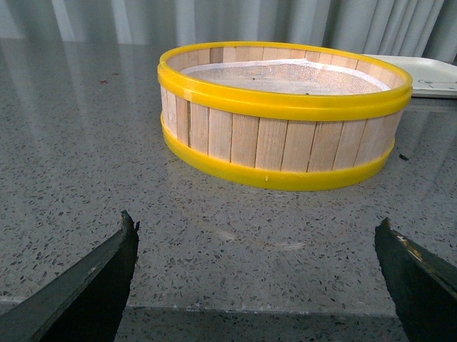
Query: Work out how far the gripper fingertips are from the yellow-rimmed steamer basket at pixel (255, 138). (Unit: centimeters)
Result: 9.3 cm in a straight line.
